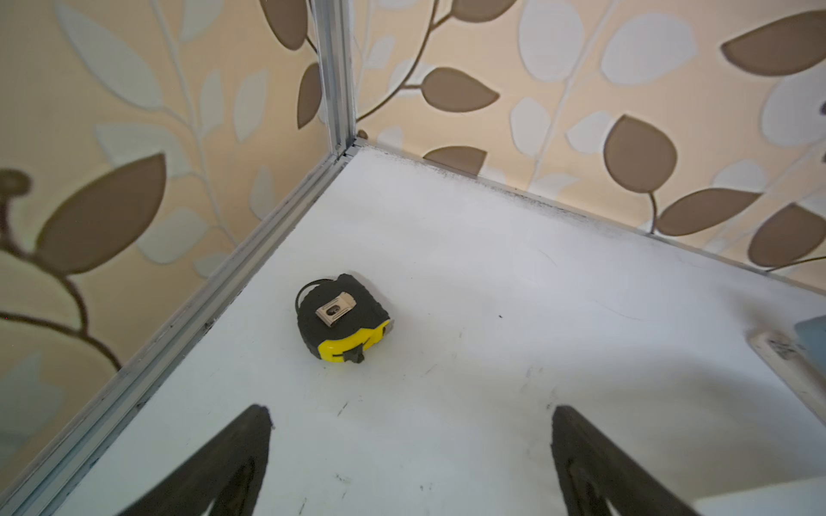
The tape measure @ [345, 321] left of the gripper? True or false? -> true
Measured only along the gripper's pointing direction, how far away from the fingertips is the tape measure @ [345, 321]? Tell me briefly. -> Approx. 13.6 cm.
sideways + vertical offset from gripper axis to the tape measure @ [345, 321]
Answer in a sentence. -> Move 5.7 cm to the left and 7.0 cm down.
